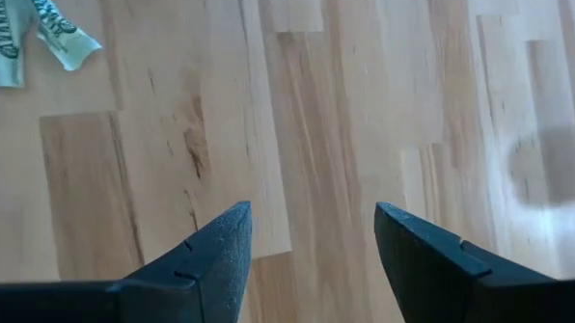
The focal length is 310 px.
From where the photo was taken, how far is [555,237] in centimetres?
26.1

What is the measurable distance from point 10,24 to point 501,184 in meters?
0.341

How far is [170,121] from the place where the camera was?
0.615ft

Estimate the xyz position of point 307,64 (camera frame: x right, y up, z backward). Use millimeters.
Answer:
(13, 66, -211)

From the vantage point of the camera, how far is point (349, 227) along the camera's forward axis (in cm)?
21.5

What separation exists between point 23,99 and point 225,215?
0.506 ft

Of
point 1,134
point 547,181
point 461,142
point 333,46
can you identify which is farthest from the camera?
point 547,181

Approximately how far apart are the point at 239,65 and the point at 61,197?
128mm

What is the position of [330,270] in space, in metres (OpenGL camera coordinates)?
(0.029, -0.073, -0.210)

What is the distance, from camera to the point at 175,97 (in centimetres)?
18.9

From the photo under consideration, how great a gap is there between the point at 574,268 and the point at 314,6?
303 millimetres

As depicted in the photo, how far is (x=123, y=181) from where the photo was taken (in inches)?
7.08

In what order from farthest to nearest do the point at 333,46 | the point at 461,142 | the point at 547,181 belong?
1. the point at 547,181
2. the point at 461,142
3. the point at 333,46

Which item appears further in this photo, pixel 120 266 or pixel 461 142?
pixel 461 142

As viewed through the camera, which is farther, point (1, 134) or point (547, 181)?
point (547, 181)

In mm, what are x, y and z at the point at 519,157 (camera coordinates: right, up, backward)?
(189, 3, -255)

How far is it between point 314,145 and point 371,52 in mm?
81

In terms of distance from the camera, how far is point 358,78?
0.221 m

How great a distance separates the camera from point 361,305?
0.706ft

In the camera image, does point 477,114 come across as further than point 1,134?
Yes

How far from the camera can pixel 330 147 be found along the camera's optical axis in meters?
0.213

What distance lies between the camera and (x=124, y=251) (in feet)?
0.586

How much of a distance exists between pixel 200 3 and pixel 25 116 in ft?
0.390
